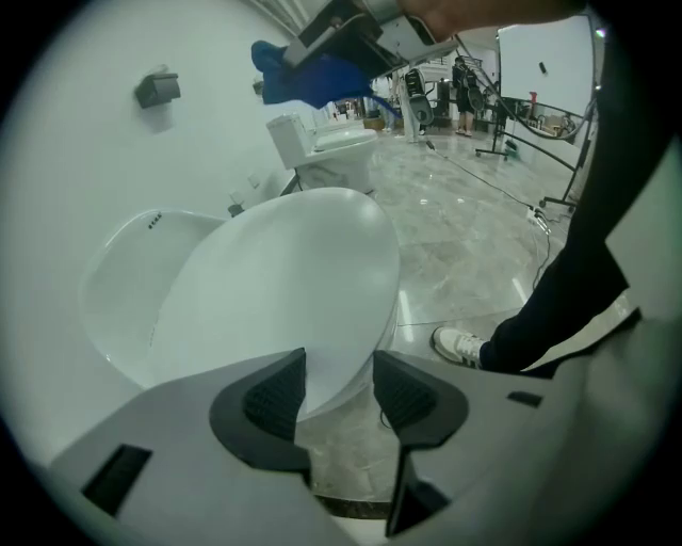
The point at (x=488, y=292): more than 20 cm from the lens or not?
yes
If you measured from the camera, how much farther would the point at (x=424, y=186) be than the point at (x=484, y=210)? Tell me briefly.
30.8 cm behind.
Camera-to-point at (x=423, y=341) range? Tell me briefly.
Looks like 50.2 cm.
